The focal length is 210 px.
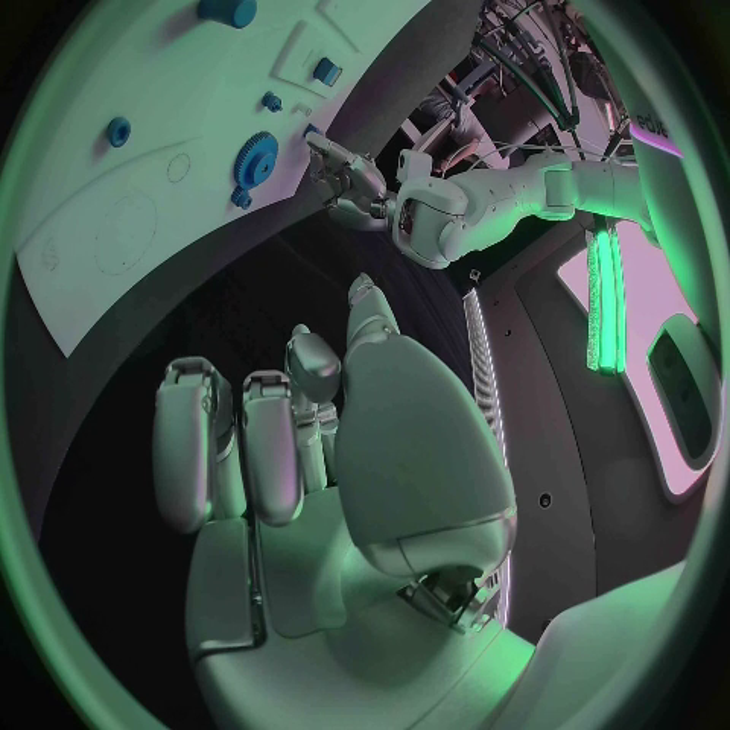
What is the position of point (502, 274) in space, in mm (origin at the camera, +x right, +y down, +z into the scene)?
(2031, -1029, 2392)

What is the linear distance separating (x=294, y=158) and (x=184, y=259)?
0.198 m

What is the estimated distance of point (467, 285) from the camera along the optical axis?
2.714 meters

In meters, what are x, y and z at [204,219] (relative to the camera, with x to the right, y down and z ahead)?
(-0.182, -0.137, 0.178)

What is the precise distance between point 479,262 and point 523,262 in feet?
2.107

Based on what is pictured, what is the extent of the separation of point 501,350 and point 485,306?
2.396 ft

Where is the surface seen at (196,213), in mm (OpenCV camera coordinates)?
(-178, -133, 160)

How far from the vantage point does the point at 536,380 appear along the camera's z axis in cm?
142.5

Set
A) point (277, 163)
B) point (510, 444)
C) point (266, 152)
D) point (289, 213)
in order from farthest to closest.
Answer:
point (510, 444) > point (289, 213) > point (277, 163) > point (266, 152)

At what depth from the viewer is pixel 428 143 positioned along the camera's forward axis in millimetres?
1116

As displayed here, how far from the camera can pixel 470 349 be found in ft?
7.474

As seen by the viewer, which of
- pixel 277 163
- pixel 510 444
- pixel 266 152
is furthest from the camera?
pixel 510 444

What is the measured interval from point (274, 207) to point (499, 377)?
214.7 cm

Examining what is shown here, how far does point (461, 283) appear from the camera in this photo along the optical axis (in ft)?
8.942

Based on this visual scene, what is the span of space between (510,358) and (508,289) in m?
0.928

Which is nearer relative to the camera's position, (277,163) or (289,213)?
(277,163)

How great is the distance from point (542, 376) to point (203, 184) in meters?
2.183

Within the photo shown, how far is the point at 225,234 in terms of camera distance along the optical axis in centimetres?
25.5

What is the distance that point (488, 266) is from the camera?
8.246 feet

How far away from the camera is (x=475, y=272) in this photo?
2600 mm

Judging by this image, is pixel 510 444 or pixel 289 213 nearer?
pixel 289 213

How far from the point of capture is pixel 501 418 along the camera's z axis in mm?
1556
